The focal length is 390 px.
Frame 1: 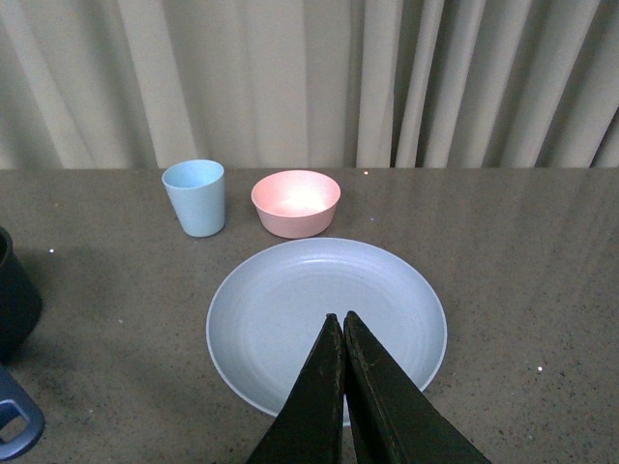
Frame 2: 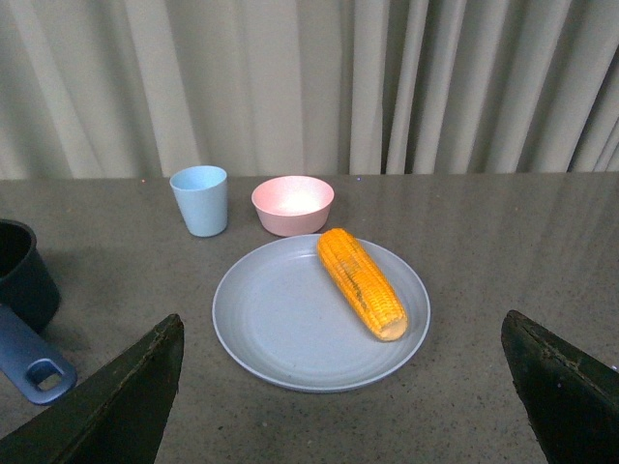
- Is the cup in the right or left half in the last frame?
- Left.
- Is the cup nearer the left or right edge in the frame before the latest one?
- Left.
